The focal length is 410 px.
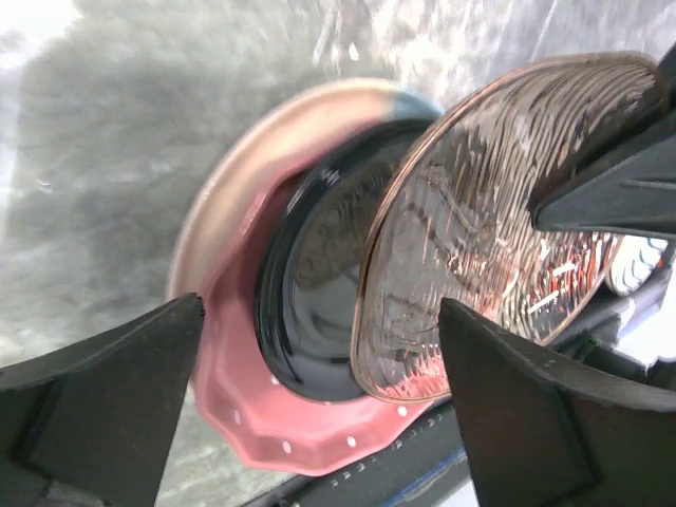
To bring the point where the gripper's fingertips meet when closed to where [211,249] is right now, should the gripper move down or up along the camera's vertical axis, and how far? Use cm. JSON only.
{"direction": "up", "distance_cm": 2.0}

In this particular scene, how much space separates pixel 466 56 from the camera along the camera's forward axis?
0.242 m

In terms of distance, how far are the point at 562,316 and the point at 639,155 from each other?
10.5 centimetres

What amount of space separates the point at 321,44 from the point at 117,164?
0.102m

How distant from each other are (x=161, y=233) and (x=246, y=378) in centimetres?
7.8

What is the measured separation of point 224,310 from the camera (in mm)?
170

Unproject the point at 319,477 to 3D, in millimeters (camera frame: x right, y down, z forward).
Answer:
(-12, 157, 290)

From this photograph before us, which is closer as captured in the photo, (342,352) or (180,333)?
(180,333)

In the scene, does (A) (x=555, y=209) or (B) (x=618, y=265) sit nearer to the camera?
(A) (x=555, y=209)

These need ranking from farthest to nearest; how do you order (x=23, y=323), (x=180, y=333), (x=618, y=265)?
1. (x=618, y=265)
2. (x=23, y=323)
3. (x=180, y=333)

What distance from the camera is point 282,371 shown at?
0.188m

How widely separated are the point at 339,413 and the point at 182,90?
18.9 cm

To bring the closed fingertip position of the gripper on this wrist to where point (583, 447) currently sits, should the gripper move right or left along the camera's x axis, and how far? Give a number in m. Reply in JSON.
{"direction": "right", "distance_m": 0.043}

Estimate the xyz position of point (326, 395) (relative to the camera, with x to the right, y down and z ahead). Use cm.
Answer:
(-0.5, 7.1, 21.0)

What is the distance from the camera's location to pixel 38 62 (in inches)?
5.19

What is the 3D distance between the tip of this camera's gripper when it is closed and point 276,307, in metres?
0.032

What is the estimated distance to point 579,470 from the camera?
0.064 m

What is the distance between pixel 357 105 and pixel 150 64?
91 mm

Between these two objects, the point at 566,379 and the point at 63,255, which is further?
the point at 63,255

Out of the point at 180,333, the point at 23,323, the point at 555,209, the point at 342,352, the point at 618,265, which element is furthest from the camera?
the point at 618,265

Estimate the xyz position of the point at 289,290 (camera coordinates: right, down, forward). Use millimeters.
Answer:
(-20, 15, 175)

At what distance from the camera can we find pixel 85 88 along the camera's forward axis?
14.1 centimetres

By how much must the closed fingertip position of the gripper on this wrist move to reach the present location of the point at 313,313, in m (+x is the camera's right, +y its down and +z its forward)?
(-0.005, 0.008, 0.040)

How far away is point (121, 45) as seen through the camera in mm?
143

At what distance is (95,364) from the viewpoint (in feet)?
0.274

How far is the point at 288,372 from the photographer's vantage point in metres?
0.191

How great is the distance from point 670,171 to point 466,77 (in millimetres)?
126
